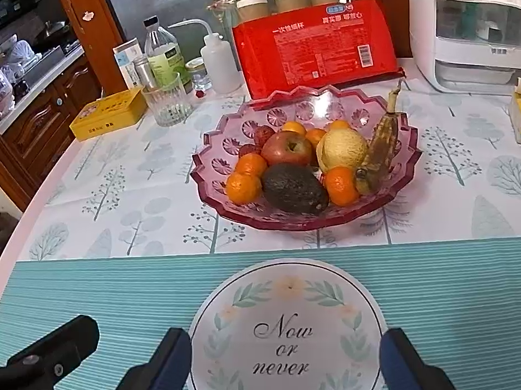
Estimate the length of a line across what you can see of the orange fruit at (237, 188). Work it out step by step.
True size ~ 4.0 cm
Opposite edges: (225, 188), (261, 188)
Apparent size = 261 - 225 = 36 px
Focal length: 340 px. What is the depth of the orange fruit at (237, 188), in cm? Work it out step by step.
Distance from the camera = focal length * true size / apparent size = 340 * 4.0 / 36 = 37.8 cm
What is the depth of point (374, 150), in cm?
36.7
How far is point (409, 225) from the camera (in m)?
0.379
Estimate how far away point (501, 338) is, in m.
0.279
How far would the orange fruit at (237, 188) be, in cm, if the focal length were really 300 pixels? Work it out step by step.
Distance from the camera = focal length * true size / apparent size = 300 * 4.0 / 36 = 33.3 cm
